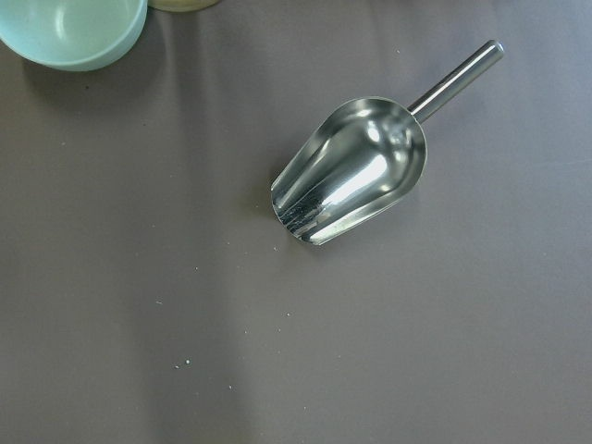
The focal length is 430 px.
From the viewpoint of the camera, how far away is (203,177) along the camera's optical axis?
1.332ft

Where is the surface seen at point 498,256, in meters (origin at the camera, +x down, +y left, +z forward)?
(0.035, -0.192, 0.409)

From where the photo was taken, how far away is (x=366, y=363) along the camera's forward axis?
401 millimetres

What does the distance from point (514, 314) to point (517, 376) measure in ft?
0.191

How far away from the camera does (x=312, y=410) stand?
1.303 feet

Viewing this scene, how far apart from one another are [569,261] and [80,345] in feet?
1.536

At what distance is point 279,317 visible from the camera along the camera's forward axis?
0.401 metres

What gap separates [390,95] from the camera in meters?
0.416

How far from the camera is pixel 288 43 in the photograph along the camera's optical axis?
1.363 feet

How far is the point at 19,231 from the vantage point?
39.8 cm

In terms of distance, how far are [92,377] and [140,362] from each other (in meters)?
0.046

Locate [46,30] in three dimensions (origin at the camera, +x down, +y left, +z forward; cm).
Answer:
(-17.6, 23.1, 39.3)

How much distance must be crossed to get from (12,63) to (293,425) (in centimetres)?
43.4

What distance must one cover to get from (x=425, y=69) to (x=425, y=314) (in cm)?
23.7

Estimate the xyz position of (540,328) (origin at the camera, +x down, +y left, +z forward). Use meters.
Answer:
(0.103, -0.232, 0.407)

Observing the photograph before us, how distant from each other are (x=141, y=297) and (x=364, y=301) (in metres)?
0.209

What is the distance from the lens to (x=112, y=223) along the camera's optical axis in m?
0.401

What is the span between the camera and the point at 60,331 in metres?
0.395
